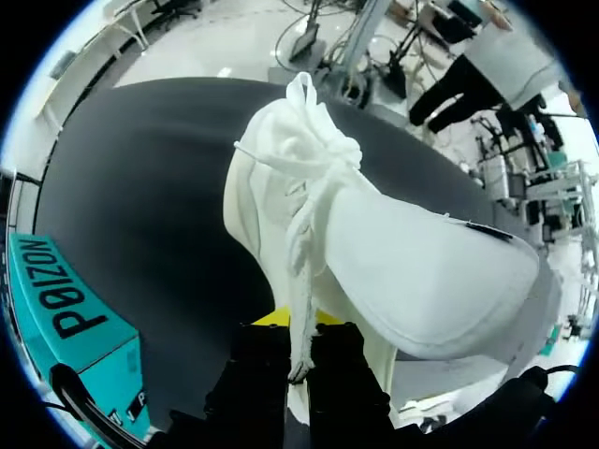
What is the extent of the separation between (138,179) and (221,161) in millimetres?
136

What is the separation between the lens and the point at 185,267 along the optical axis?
20.9cm

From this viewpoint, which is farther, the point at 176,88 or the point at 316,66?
the point at 316,66

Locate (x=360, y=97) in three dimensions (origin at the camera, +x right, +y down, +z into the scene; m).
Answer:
(0.326, -0.717, 0.858)

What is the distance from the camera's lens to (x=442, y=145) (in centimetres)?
118.3

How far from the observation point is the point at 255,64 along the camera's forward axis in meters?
0.99

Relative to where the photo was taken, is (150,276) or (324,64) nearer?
(150,276)

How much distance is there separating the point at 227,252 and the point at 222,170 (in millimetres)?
101

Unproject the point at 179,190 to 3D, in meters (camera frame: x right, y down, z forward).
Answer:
(-0.156, -0.051, 0.216)

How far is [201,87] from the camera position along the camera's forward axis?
9.19 inches

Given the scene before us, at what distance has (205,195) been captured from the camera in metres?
0.22

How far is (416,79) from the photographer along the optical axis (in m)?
1.17

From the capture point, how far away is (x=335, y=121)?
25.0 centimetres

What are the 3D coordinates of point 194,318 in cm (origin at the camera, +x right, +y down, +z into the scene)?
(-13.3, 11.1, 20.4)

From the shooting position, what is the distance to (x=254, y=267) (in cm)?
21.9

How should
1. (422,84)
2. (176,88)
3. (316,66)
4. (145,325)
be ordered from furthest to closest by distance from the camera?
(422,84) → (316,66) → (176,88) → (145,325)

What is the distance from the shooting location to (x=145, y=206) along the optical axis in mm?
208

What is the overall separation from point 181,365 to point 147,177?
273 mm

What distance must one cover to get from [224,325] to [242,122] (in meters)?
0.27

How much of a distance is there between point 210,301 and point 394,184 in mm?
286

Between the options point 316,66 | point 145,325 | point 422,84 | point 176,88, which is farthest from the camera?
point 422,84

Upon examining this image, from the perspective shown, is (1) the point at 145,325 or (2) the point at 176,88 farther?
(2) the point at 176,88

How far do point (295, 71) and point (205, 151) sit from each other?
82.6 centimetres
